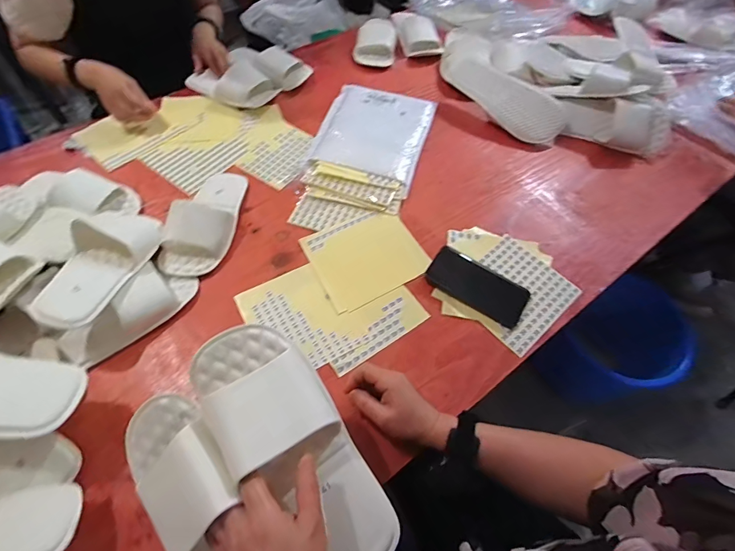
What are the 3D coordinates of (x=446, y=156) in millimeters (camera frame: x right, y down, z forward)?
(159, -240, 783)

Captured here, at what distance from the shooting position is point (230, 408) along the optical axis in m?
0.347

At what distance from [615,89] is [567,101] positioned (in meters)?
0.084

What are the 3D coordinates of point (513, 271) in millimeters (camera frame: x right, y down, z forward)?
(246, -7, 655)

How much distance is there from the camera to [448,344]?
22.94 inches

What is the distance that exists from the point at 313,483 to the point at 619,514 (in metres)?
0.274

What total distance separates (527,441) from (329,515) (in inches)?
9.27

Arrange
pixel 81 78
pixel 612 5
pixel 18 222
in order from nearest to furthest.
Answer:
pixel 18 222 → pixel 81 78 → pixel 612 5

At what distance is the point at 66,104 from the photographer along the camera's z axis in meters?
1.535

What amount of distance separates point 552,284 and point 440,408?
0.283 metres

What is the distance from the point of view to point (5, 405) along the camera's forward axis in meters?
0.417

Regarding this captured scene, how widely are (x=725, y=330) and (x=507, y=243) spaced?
1.143 metres

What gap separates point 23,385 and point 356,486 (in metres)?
0.387

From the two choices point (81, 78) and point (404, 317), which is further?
point (81, 78)

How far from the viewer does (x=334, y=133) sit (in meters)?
0.815

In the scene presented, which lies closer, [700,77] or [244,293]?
[244,293]

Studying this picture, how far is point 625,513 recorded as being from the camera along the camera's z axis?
34.2 cm

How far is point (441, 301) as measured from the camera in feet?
2.034

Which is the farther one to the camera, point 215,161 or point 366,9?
point 366,9

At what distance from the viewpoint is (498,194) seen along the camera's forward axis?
0.744 m

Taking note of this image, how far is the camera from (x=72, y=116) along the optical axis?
1.564 metres

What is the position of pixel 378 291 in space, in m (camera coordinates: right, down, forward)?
(0.017, 0.025, 0.627)

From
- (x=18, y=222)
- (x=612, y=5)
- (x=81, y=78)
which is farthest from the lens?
(x=612, y=5)
